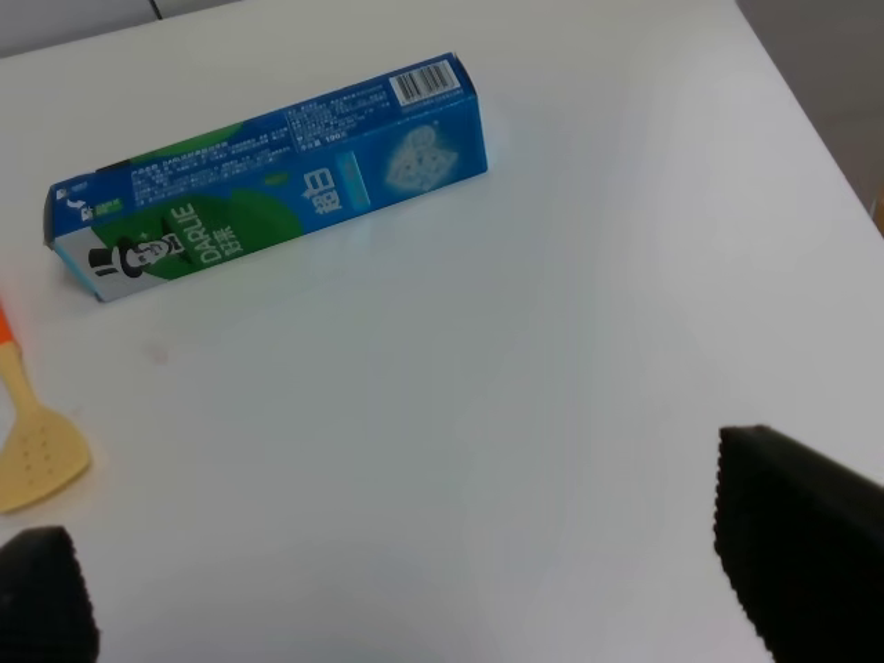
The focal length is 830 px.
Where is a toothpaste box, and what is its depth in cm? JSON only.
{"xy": [203, 200], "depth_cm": 42.4}
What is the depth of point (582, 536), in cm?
34.2
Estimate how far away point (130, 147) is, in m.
0.523
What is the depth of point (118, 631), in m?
0.337
